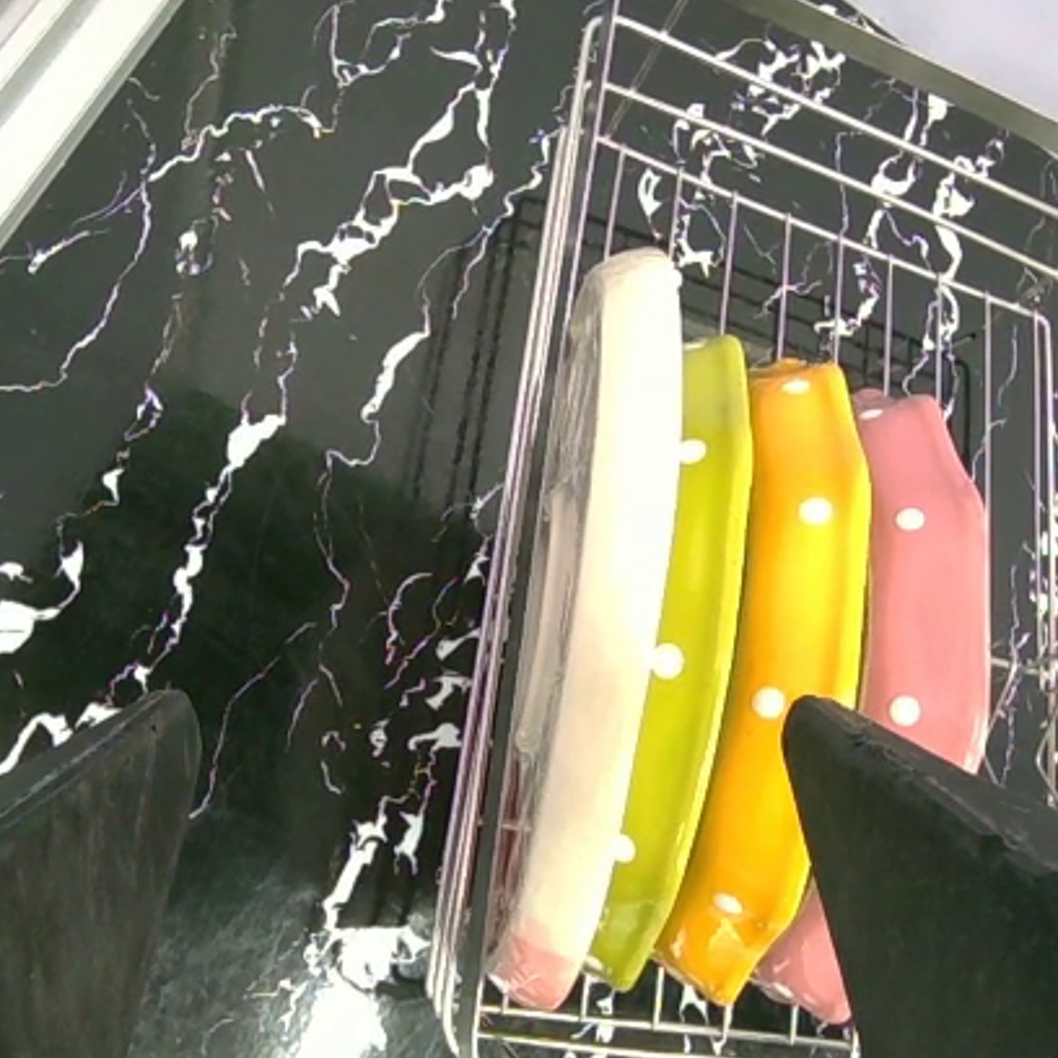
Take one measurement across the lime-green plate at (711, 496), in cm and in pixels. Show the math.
Real size: about 16.2 cm
Edge pixels: (634, 981), (733, 341)
Size in pixels = sqrt((733 - 634)^2 + (981 - 341)^2) = 648 px
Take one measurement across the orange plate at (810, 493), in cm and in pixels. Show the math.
Real size: about 17.0 cm
Edge pixels: (727, 1003), (831, 366)
Size in pixels = sqrt((831 - 727)^2 + (1003 - 366)^2) = 645 px
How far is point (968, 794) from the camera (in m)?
0.103
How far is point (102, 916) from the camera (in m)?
0.112
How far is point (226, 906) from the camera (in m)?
0.349
